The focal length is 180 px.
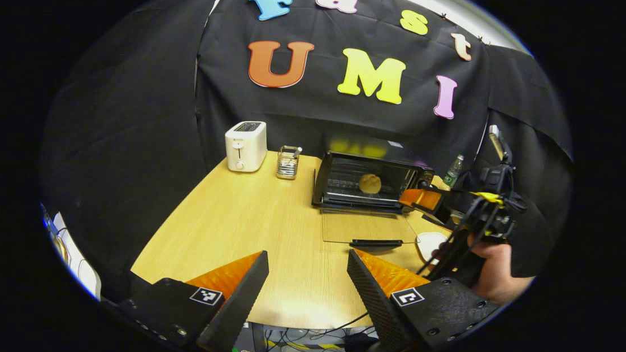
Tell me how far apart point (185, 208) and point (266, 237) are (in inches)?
9.71

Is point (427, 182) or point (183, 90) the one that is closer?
point (427, 182)

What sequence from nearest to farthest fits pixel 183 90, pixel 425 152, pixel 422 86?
pixel 183 90, pixel 422 86, pixel 425 152

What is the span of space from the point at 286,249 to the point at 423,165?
16.57 inches

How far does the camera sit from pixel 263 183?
0.558 metres

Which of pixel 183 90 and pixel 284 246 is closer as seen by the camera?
pixel 284 246

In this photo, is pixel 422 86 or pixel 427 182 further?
pixel 422 86

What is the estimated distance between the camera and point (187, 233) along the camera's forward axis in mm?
325

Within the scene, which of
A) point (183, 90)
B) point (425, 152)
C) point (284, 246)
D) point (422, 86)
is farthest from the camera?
point (425, 152)

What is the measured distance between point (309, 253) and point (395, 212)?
287mm

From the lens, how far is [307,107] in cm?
76.8

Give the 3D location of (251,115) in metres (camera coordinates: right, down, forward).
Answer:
(-0.289, -0.325, 0.776)

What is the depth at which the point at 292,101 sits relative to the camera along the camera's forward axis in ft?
2.478

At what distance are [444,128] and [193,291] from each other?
1144 millimetres

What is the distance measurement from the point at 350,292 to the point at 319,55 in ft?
3.117

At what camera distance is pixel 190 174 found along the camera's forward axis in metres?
0.787

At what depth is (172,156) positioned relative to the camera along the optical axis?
0.650 metres

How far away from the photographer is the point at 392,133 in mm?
819

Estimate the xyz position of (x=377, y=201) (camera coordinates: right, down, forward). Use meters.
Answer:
(0.182, 0.081, 0.484)

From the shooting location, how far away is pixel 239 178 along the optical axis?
1.849 ft

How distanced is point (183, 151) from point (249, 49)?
2.097 feet

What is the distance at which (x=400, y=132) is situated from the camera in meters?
0.817

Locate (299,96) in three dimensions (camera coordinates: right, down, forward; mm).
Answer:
(-62, -406, 744)
